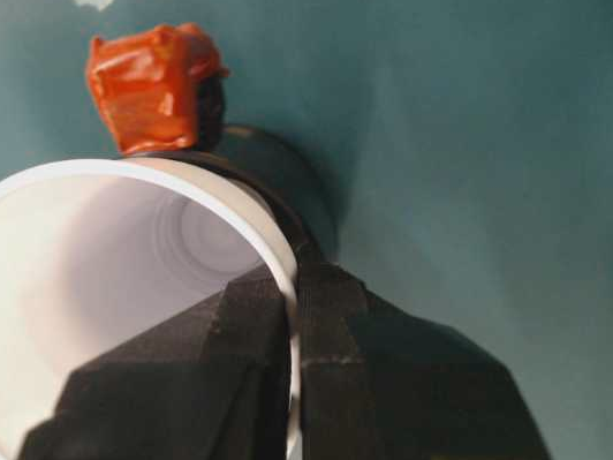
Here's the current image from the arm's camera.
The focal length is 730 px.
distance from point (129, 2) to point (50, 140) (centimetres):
5.0
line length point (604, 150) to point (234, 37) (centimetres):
11.6
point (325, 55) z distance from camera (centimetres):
21.6
